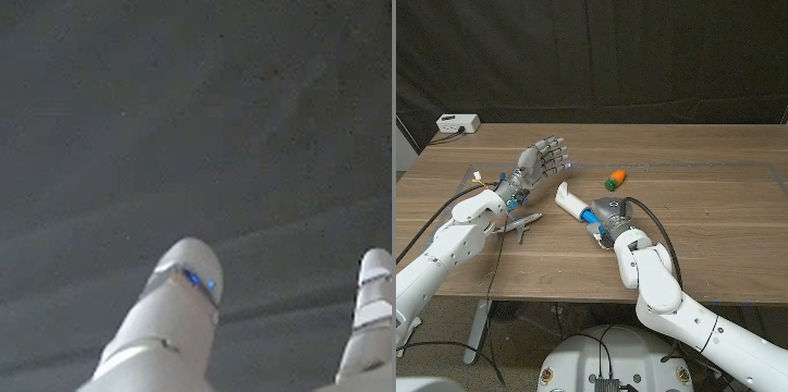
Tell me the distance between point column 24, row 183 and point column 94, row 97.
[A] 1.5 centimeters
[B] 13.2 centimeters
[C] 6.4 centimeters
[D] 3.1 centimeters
B
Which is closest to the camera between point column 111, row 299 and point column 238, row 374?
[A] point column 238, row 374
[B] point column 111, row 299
A
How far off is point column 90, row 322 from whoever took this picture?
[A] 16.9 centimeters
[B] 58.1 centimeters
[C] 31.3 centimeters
B
